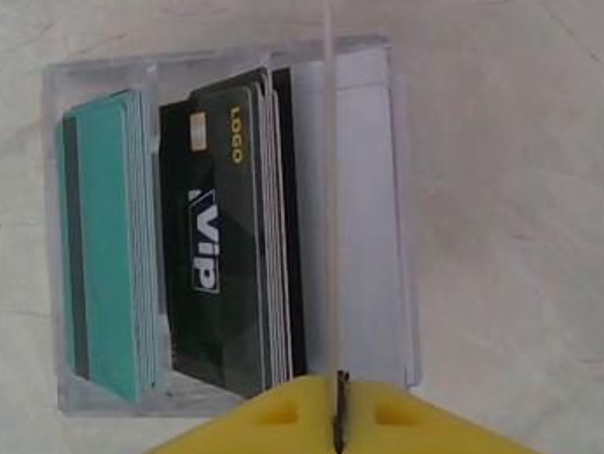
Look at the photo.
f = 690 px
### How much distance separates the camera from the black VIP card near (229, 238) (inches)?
About 7.7 in.

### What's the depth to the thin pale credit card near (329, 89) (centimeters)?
That's 18.0 cm.

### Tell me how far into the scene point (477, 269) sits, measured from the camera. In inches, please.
I'd estimate 9.7 in.

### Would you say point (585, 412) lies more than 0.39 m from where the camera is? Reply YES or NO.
NO

